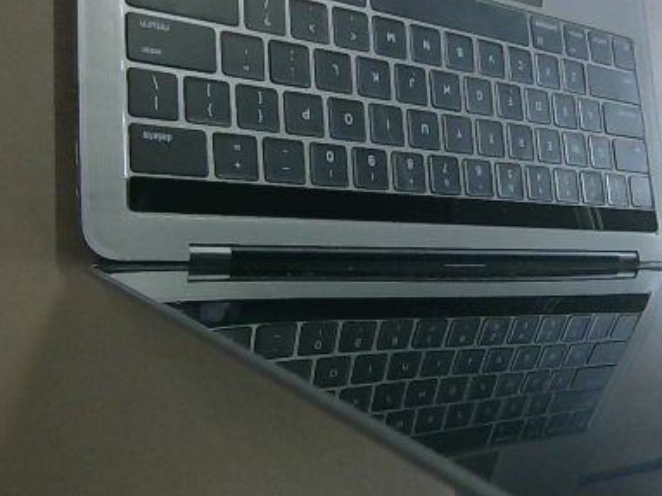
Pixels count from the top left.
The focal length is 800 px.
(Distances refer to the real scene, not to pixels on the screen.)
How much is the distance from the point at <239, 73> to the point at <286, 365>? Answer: 16.7 cm
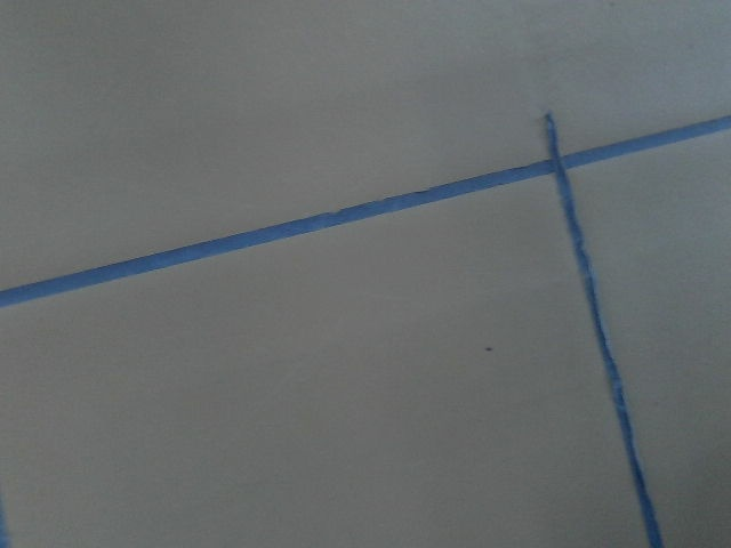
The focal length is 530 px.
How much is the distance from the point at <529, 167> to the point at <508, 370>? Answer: 14.5 cm
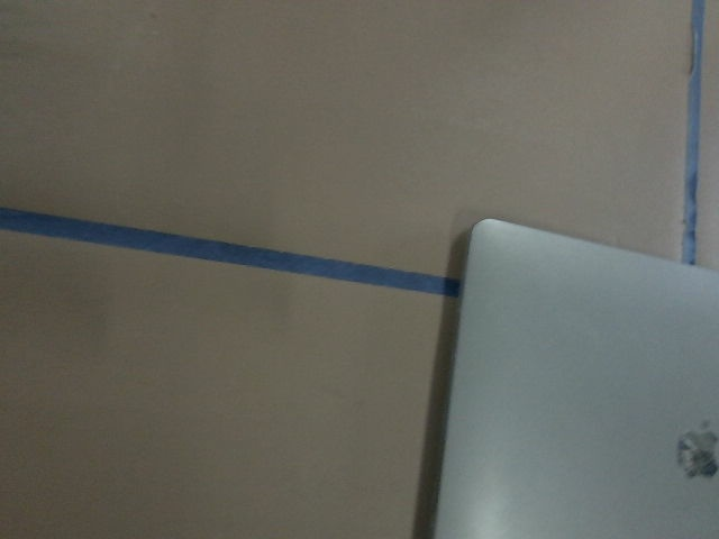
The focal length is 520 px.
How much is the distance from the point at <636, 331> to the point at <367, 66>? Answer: 21.4 cm
